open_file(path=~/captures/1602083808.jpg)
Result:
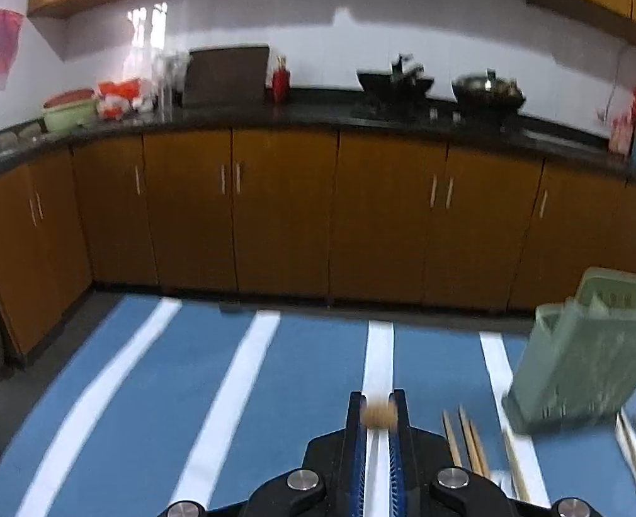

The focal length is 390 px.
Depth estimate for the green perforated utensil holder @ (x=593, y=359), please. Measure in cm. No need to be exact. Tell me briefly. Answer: 24 centimeters from the camera.
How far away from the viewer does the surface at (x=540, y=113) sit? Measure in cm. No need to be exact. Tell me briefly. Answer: 164 centimeters, roughly.
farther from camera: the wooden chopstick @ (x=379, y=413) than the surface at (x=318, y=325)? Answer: no
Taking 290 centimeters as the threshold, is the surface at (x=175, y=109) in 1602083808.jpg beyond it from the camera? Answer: no
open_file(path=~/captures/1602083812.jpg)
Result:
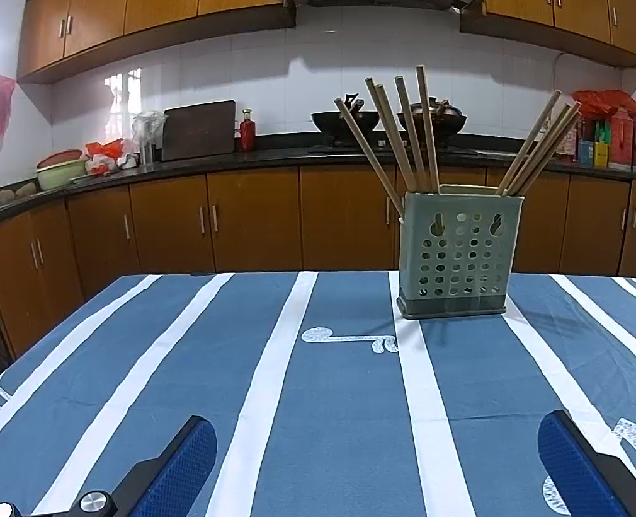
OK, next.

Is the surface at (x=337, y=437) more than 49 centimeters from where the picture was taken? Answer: no
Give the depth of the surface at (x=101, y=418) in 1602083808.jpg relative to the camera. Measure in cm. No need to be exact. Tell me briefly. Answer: Depth: 29 centimeters.
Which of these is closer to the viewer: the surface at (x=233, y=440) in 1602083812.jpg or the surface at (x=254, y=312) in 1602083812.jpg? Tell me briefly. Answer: I'd say the surface at (x=233, y=440) in 1602083812.jpg.
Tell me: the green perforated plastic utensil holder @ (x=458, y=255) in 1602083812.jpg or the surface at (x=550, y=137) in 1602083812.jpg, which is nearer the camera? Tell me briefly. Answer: The nearer one is the surface at (x=550, y=137) in 1602083812.jpg.
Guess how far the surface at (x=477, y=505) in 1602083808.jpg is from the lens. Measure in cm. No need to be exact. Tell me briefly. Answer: Roughly 6 centimeters from the viewpoint.
